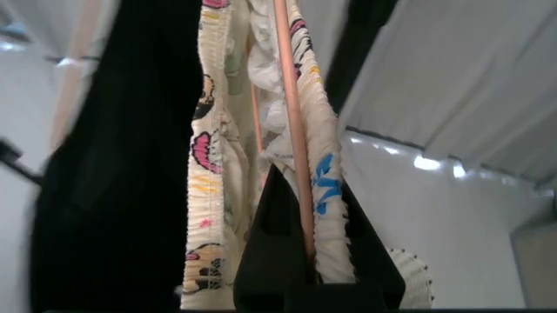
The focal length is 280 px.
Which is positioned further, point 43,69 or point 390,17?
point 43,69

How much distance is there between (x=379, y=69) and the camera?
1.095m

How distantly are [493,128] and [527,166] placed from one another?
1.265ft

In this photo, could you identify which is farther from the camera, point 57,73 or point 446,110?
point 57,73

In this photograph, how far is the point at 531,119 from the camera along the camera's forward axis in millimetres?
1069

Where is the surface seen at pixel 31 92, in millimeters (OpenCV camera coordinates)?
(-1186, -310, 1344)

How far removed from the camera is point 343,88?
45.83 inches

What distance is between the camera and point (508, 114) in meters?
1.089

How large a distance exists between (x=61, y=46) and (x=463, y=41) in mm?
1772

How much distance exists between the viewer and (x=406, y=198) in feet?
4.186

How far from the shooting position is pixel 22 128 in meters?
1.250

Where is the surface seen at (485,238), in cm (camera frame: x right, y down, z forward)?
(91.4, 36.0, 121.7)

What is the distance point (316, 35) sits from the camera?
41.86 inches

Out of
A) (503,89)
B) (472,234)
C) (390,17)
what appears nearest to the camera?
(390,17)

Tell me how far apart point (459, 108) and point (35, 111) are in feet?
6.157

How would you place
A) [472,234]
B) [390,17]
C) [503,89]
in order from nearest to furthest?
[390,17], [503,89], [472,234]

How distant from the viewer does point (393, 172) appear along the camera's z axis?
1.337m

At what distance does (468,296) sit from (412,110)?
78.5 cm

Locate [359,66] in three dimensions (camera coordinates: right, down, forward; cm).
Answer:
(30.9, -33.8, 105.3)

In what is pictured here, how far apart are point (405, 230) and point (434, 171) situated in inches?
14.21

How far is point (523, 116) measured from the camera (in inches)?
42.28

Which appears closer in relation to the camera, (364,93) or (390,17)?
(390,17)

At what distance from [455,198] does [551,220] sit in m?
0.457
